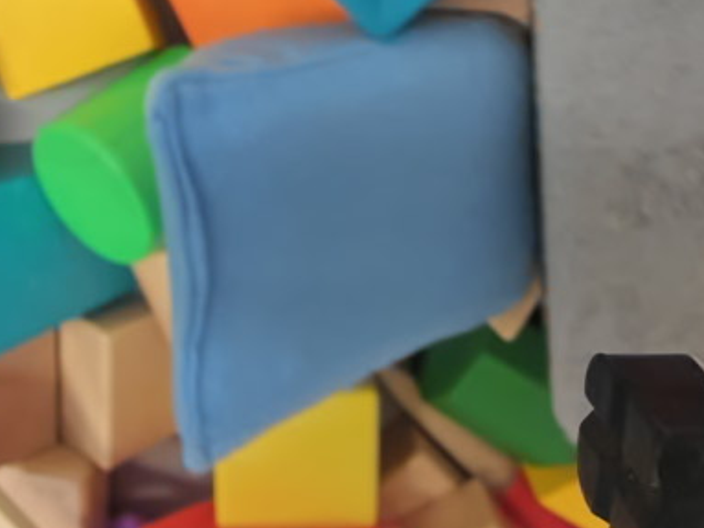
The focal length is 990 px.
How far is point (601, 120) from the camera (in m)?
0.192
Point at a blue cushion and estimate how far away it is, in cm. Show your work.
Position in the image: (346, 173)
Edges: (332, 29), (366, 373)
Apparent span = sqrt((366 - 332)^2 + (373 - 29)^2) = 346 px
Physical span: about 7.2 cm
Depth = focal length * physical span / apparent span = 990 * 7.2 / 346 = 20.6 cm
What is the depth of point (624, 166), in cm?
19.2
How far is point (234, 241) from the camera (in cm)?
18.2
